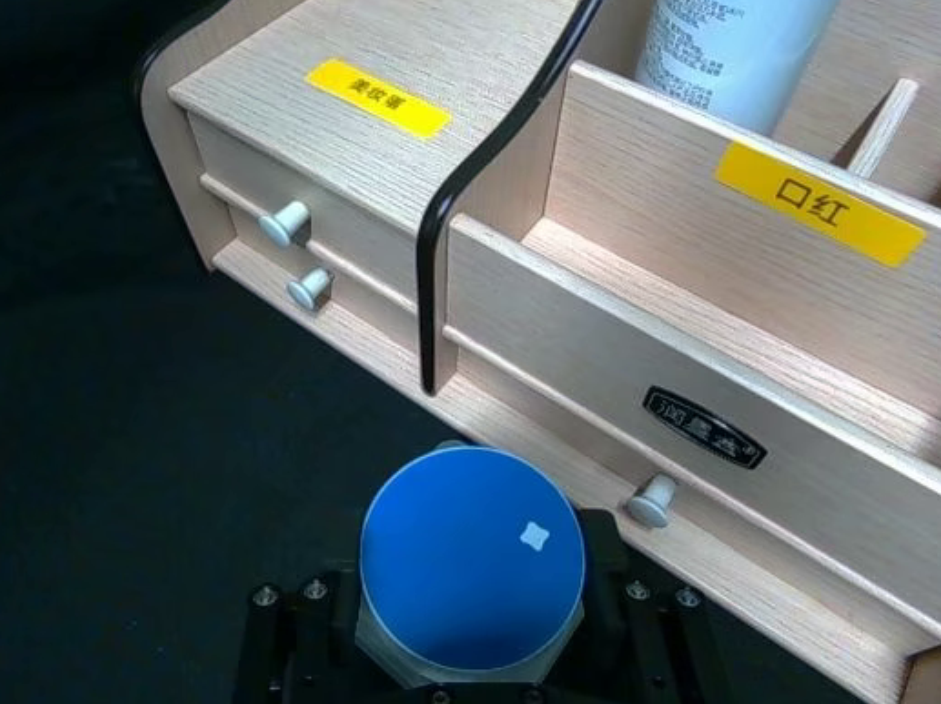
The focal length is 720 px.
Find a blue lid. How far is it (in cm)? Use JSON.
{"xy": [472, 543], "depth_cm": 15.4}
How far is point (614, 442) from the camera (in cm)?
21.0
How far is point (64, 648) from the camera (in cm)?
20.7
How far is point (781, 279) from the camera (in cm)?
19.9
